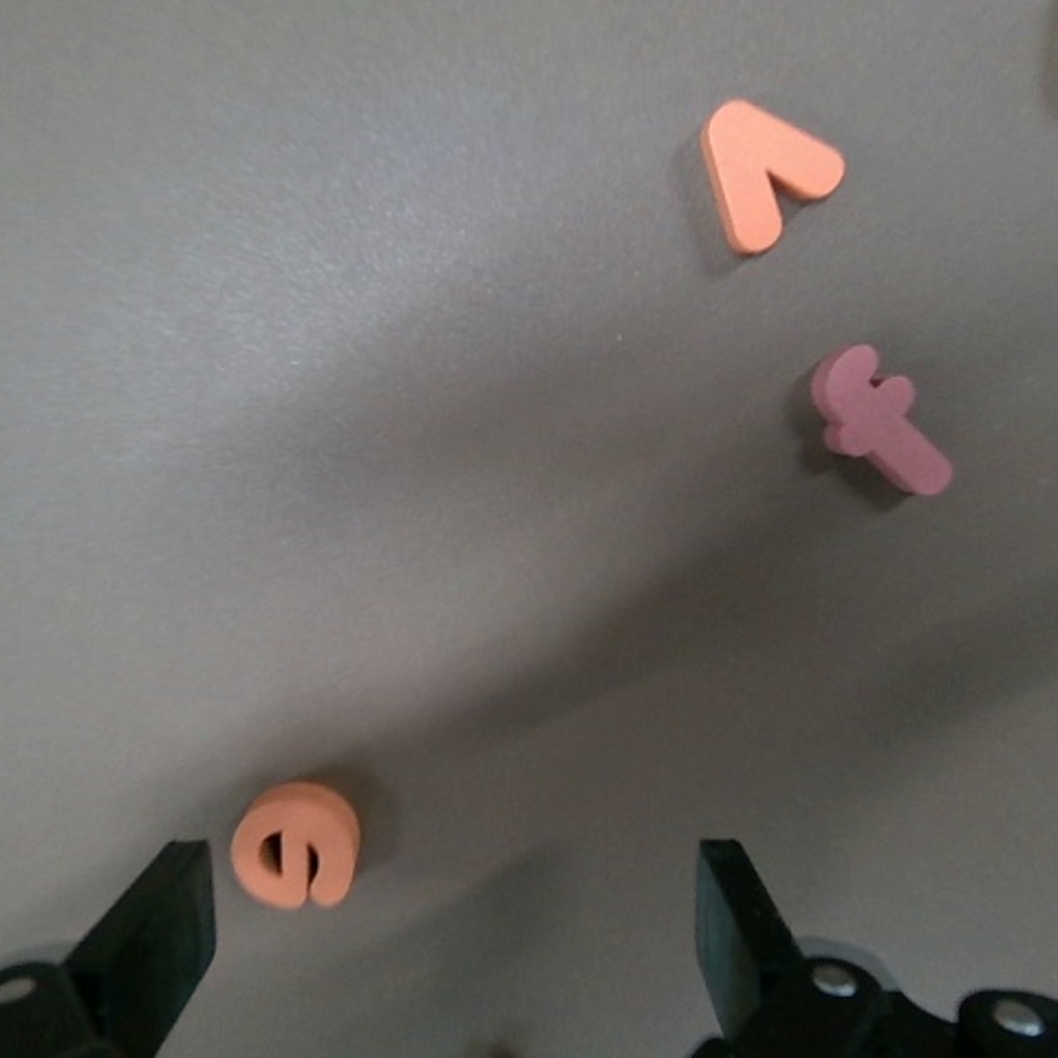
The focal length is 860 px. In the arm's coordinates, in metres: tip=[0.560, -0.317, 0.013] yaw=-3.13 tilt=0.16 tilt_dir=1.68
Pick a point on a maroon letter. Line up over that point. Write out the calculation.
Maroon letter: pixel (878, 419)
Going straight down, the gripper lands at: (459, 809)
Gap right in the image ≈ 0.082 m
Gap up in the image ≈ 0.081 m
Image right, in the arm's axes = (cos(yaw), sin(yaw)) = (cos(-3.13), sin(-3.13)) = (-1.000, -0.012)
Image up, in the arm's axes = (-sin(yaw), cos(yaw)) = (0.012, -1.000)
Move = gap right * image right + gap up * image up = 0.082 * (-1.000, -0.012) + 0.081 * (0.012, -1.000) = (-0.081, -0.082) m
Target = tip + move = (0.560, -0.317) + (-0.081, -0.082) = (0.479, -0.399) m
Distance to move = sqrt((-0.081)^2 + (-0.082)^2) = 0.115 m
Already lined up (within 0.02 m)? 0.115 >= 0.02, so no
